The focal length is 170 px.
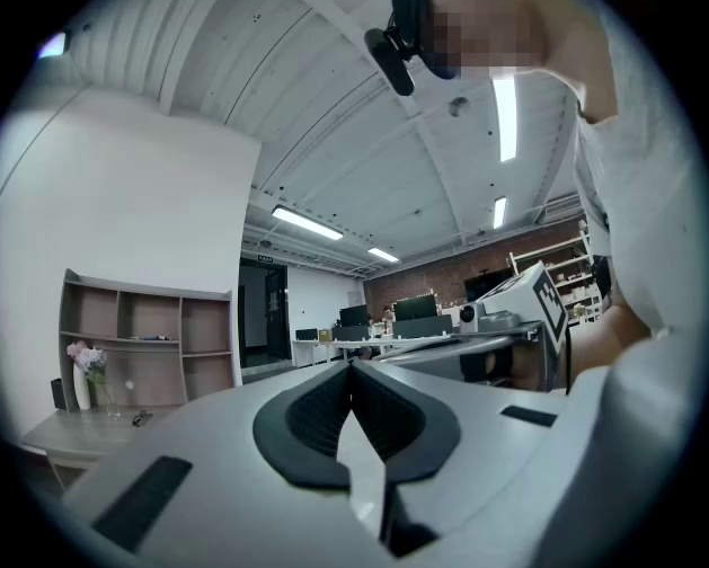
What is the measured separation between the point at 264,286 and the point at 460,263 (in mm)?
5135

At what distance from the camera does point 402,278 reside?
188.99 inches

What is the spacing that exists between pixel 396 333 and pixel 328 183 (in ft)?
7.389

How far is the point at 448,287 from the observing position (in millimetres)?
4165

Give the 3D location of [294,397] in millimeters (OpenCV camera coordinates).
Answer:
(-26, 50, 65)

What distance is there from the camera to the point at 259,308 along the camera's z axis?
3784 mm

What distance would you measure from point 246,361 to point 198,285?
3.329m

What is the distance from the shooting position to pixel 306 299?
4255 mm

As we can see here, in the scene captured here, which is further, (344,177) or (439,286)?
(439,286)

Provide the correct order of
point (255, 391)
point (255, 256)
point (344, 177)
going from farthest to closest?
point (255, 256)
point (344, 177)
point (255, 391)

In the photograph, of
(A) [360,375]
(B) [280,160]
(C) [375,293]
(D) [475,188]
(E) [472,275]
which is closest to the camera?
(A) [360,375]

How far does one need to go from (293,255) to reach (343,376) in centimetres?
422.9

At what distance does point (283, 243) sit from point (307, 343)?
2120mm

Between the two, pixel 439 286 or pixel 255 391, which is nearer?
pixel 255 391

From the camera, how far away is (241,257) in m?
3.247

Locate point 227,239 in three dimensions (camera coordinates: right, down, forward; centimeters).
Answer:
(-84.0, -29.6, 94.9)

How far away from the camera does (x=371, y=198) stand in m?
2.473

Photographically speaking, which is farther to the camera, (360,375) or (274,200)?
(274,200)

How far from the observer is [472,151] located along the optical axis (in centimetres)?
159.1

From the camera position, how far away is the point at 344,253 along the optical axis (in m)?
4.154

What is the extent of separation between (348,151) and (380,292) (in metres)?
3.851

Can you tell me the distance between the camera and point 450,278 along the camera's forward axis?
164.21 inches

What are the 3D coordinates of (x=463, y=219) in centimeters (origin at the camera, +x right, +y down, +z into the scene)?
(234.2, -139.0, 316.5)
